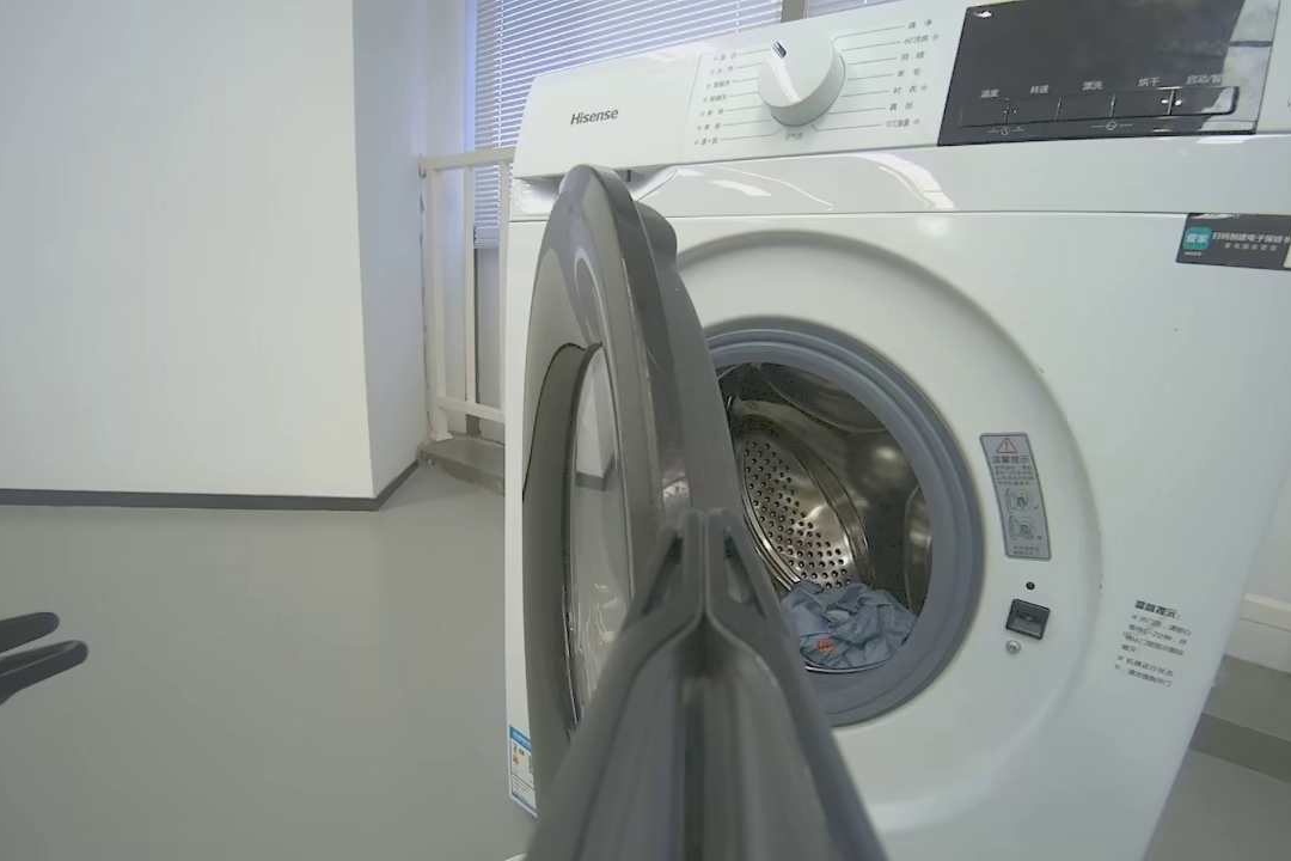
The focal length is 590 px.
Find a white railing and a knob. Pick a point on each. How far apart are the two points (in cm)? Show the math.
White railing: pixel (442, 404), depth ≈ 171.4 cm
Knob: pixel (799, 73), depth ≈ 37.6 cm
Offset across the image ≈ 79.3 cm
Depth offset = 171.4 - 37.6 = 133.8 cm
Straight-line distance = √(offset across the image² + depth offset²) = √(79.3² + 133.8²) = 155.5 cm
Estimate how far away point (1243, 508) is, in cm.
28.1
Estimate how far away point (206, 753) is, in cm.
74.5
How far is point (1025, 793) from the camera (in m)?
0.357
